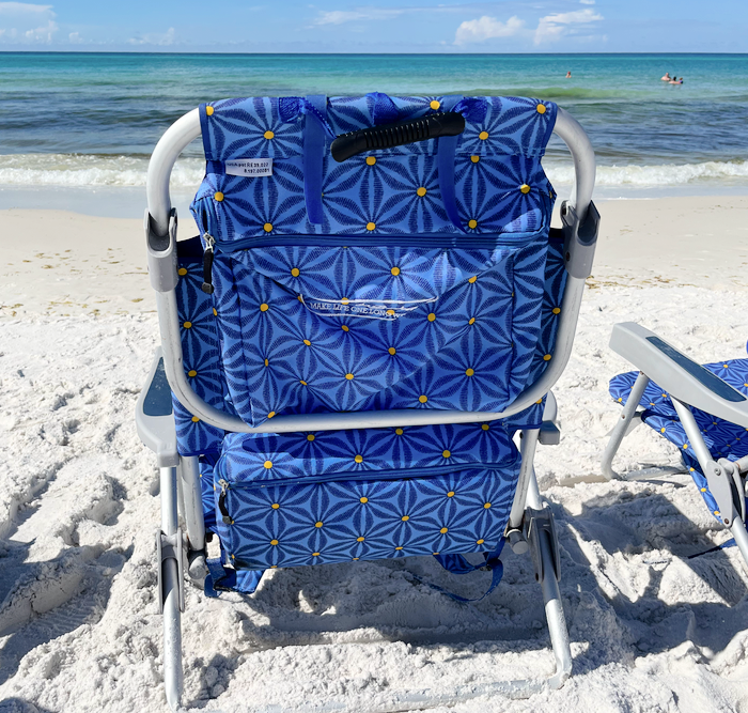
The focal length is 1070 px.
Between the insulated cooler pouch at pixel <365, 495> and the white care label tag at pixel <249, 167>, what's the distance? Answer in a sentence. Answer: A straight line from the insulated cooler pouch at pixel <365, 495> to the white care label tag at pixel <249, 167> would be 0.52 meters long.
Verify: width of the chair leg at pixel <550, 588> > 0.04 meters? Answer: nope
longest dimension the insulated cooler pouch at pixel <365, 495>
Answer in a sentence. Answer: Along its longest axis, the insulated cooler pouch at pixel <365, 495> measures 0.44 meters.
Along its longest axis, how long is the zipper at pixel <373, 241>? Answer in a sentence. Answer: At full length, the zipper at pixel <373, 241> measures close to 0.42 meters.
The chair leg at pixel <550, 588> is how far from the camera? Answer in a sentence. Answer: The distance between the lens and the chair leg at pixel <550, 588> is 1.72 meters.
